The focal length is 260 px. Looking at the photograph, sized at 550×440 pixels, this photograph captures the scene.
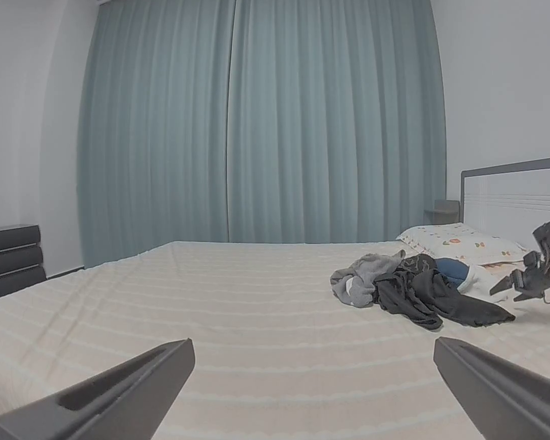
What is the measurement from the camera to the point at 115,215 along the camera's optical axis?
227.0 centimetres

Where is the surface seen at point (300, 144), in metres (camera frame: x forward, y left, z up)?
(1.906, -0.185, 0.562)

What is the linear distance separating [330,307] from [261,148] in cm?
151.9

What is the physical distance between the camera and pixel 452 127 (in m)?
1.571

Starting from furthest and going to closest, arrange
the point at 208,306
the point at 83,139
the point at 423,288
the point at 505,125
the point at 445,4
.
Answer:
the point at 83,139 > the point at 445,4 > the point at 505,125 > the point at 208,306 > the point at 423,288

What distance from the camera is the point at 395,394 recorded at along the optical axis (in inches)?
13.33

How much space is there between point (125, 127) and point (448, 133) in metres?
2.723

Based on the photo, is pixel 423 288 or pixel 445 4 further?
pixel 445 4

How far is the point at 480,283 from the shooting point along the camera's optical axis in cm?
59.9

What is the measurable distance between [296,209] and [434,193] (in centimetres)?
108.8

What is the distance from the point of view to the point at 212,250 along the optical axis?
1.528m

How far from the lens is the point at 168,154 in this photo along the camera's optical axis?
6.918 ft

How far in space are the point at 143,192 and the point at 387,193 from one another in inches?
79.61

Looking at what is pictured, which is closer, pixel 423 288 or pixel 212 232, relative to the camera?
pixel 423 288

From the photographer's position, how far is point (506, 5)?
0.737 m

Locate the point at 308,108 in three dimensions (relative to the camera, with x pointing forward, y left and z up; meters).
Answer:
(1.868, -0.237, 0.837)

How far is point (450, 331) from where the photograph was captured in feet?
1.579

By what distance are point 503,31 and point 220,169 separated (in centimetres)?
204.9

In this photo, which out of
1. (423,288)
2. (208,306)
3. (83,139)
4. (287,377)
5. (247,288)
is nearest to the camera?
(287,377)

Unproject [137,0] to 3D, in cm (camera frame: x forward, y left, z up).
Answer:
(205.5, 148.9, 221.7)

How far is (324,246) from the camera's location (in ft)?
5.153

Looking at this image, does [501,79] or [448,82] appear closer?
[501,79]

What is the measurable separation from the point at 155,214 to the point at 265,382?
6.778 feet
